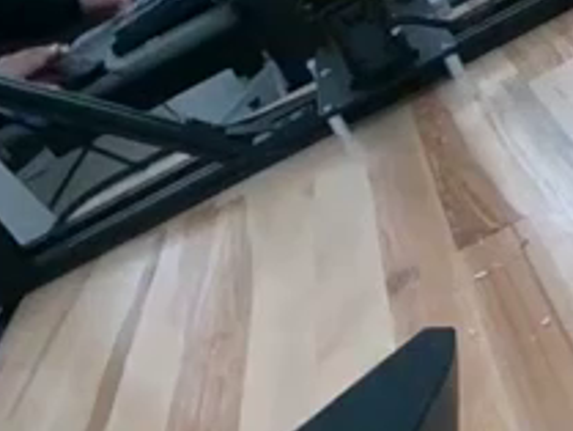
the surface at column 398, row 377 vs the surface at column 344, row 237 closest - the surface at column 398, row 377
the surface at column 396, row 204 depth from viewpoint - 53.0 cm
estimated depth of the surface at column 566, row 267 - 38.2 cm
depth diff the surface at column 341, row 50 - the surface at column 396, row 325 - 28.9 cm
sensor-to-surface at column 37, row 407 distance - 56.4 cm
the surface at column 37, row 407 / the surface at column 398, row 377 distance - 50.9 cm
